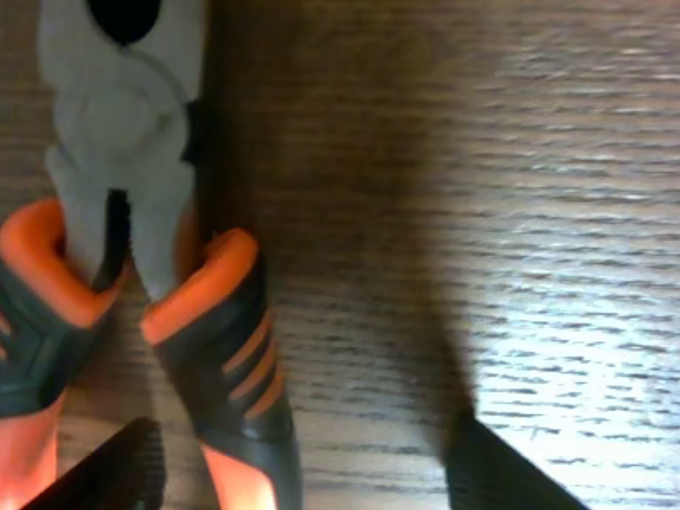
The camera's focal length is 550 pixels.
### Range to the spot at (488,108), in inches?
2.9

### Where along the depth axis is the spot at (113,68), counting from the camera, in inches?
2.4

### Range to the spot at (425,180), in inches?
3.1

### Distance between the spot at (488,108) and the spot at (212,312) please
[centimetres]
4.5

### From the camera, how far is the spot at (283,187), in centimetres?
7.9

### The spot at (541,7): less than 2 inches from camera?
no

